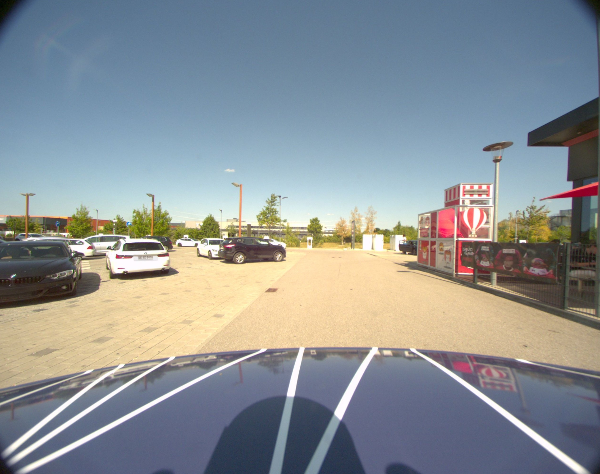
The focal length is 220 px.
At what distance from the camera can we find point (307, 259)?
16.5 meters

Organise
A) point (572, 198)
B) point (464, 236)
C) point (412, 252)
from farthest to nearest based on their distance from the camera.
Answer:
point (412, 252) → point (464, 236) → point (572, 198)

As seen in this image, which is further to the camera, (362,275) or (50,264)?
(362,275)

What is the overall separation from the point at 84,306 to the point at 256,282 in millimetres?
4648

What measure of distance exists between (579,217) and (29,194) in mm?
43924

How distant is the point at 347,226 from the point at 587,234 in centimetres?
4011

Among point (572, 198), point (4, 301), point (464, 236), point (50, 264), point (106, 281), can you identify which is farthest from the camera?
point (464, 236)

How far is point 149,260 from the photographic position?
783 cm

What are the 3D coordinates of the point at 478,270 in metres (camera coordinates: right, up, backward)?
(5.18, -0.97, -6.22)

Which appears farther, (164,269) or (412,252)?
(412,252)

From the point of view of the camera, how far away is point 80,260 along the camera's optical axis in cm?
644

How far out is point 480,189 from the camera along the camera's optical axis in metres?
9.07

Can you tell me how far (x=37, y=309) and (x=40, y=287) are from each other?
63cm

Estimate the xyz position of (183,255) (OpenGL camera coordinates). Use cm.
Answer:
(-991, -160, -1841)

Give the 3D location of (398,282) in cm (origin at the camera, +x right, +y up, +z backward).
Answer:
(359, -165, -779)

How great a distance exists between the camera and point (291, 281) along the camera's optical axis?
826 centimetres

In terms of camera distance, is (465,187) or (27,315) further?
(465,187)

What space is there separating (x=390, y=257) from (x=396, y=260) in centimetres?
256

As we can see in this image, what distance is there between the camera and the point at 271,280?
8.59 metres

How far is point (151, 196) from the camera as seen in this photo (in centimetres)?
2315

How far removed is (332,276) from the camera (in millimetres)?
9316

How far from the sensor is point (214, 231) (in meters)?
38.9

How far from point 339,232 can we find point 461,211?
49.1 m
